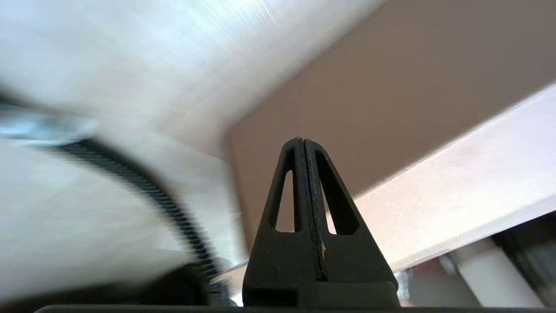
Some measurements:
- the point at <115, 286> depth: 17.3 in
